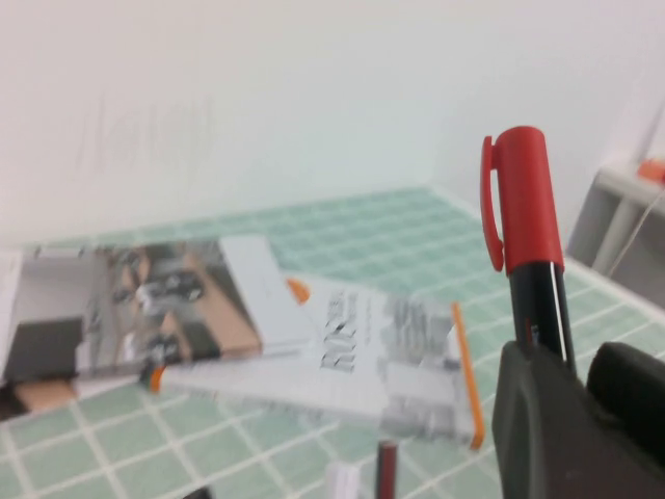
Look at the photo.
Question: What is the distance between the surface at x=659, y=191 and the surface at x=188, y=420, measured point to point? In cm, please. Just the number.
Answer: 106.6

Question: Out of the surface at x=505, y=335 and the surface at x=659, y=191, which is closer in?
Answer: surface at x=505, y=335

Question: Which is closer: the surface at x=313, y=479, the surface at x=347, y=368?
Answer: surface at x=313, y=479

Question: Is the surface at x=188, y=420 nearer than 90 cm to the camera or not? Answer yes or no.
Answer: Yes

Question: how far is it the surface at x=190, y=456 to the surface at x=195, y=191
In cm, please. Just the number.
Answer: 38.2

Question: Range to the surface at x=190, y=456? In cm, please. Just the number.
Answer: 43.9

Question: What's the distance from my viewpoint to the surface at x=195, y=191? In cm, please. Just the number.
Answer: 74.8

